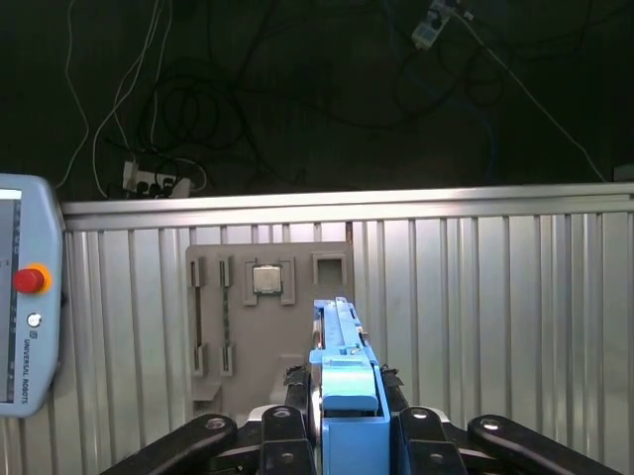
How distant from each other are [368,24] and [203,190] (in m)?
0.778

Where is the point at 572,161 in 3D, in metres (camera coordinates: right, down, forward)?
(0.864, -0.273, 1.314)

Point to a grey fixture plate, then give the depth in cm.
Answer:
(287, 347), 49.5 cm

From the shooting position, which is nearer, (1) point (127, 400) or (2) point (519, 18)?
(1) point (127, 400)

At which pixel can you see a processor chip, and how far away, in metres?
[264,279], 0.479 metres

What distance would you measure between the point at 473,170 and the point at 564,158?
31.3cm

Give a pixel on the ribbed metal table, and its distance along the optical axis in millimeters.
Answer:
(495, 317), 498 millimeters

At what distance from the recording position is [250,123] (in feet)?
4.304

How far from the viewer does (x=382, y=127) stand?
1.309 meters

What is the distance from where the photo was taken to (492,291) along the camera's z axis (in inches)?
19.59

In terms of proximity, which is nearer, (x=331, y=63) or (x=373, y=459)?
(x=373, y=459)

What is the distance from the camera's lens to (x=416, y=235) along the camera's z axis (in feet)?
1.628

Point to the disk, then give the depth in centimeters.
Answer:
(342, 391), 12.0 centimeters

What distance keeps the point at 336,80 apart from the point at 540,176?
29.99 inches

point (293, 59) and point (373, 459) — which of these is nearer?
point (373, 459)

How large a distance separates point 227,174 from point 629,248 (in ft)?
3.640

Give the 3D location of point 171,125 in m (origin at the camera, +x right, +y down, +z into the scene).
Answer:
(-0.491, -0.397, 1.319)

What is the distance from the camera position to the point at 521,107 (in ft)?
4.274

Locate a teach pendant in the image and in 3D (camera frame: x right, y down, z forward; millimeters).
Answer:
[25, 317], at (-351, 90, 467)

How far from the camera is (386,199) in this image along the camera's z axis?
1.620ft

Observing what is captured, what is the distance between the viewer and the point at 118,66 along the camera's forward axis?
1.319m

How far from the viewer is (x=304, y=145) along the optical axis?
1313mm
